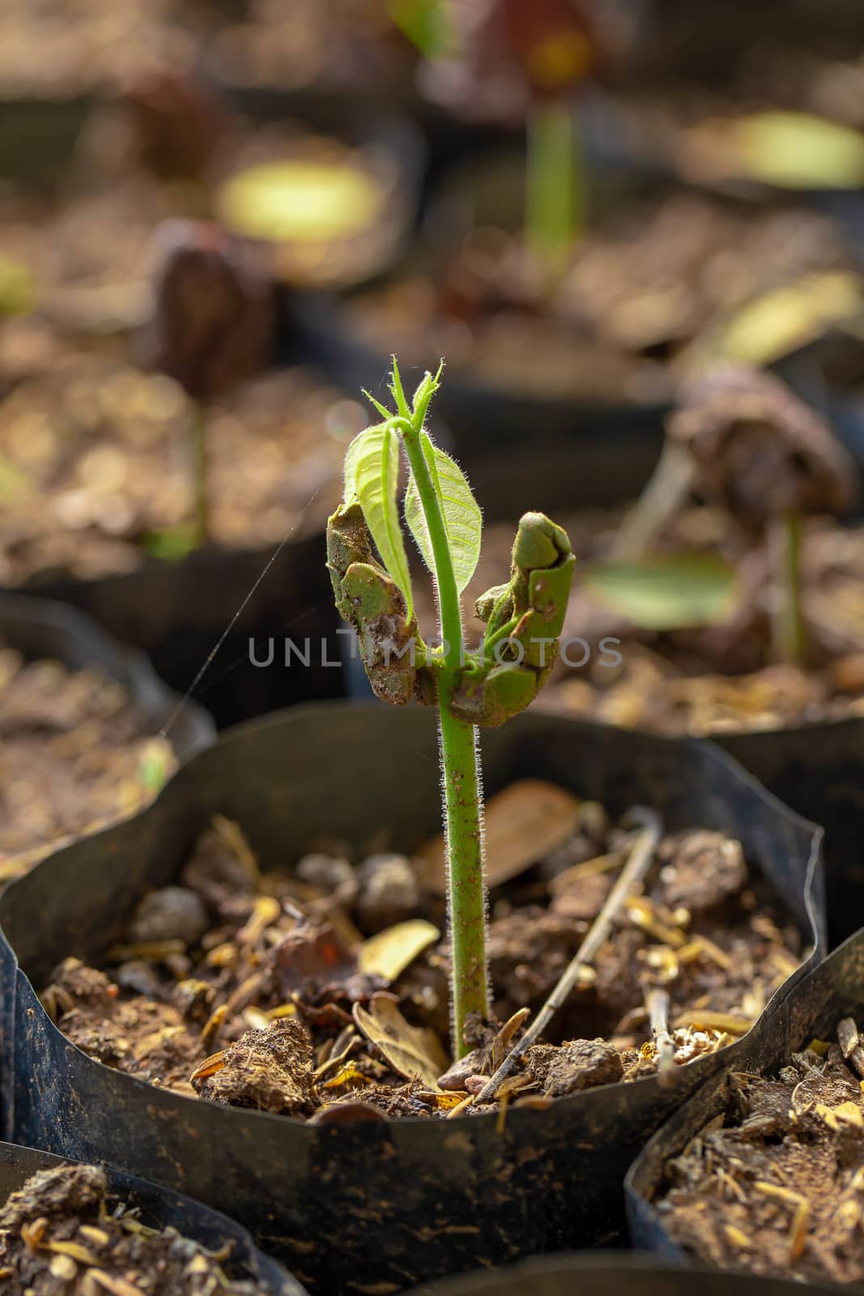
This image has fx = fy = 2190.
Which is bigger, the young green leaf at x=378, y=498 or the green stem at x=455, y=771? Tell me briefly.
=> I think the green stem.
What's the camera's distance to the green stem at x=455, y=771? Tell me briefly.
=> It's about 404 millimetres away.
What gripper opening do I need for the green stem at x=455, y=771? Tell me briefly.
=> Approximately 6 millimetres.
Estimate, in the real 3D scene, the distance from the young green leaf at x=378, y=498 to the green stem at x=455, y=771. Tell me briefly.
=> Somewhere around 55 millimetres.
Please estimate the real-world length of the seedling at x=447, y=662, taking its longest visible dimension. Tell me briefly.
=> Roughly 123 millimetres.
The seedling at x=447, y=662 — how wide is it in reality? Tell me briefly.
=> Something like 36 millimetres.
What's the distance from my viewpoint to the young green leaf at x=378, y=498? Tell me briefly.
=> Its depth is about 384 millimetres.
